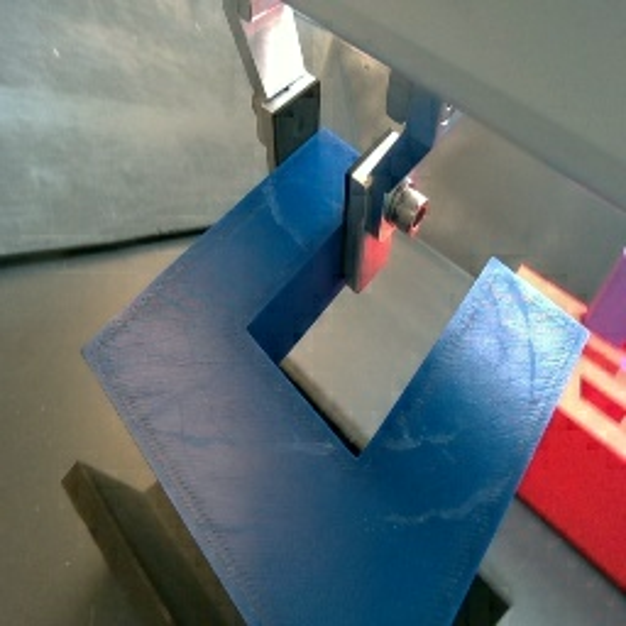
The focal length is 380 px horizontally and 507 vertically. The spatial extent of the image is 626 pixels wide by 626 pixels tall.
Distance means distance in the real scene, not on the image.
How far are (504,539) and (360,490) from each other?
0.553ft

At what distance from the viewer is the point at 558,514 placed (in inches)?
8.83

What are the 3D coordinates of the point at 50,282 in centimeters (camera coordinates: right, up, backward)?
(-15.1, 1.3, -22.4)

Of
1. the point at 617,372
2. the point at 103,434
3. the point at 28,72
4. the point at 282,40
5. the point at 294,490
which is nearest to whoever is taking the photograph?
the point at 294,490

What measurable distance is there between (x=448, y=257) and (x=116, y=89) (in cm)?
42.0

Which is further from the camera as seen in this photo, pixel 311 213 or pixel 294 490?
pixel 311 213

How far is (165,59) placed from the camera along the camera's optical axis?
0.326 metres

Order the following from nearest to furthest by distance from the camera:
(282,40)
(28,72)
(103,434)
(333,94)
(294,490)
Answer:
(294,490), (282,40), (103,434), (28,72), (333,94)

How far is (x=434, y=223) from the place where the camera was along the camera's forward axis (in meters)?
0.532

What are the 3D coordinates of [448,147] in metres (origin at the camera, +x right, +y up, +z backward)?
(0.194, 0.168, -0.517)

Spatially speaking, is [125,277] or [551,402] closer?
[551,402]

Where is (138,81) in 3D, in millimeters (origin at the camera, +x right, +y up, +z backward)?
(-134, 138, -301)

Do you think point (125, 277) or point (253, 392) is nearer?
point (253, 392)

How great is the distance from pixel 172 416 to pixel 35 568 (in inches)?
3.10

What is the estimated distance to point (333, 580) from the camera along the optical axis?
0.267 ft

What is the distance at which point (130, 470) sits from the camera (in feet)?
0.534

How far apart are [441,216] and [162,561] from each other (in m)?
0.494

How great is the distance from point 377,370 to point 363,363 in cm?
1.2

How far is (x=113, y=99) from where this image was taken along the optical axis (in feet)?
0.928

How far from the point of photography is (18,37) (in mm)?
240

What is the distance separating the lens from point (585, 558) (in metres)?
0.222

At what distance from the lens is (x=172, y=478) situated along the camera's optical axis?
91 mm

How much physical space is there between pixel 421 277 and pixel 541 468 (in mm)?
239
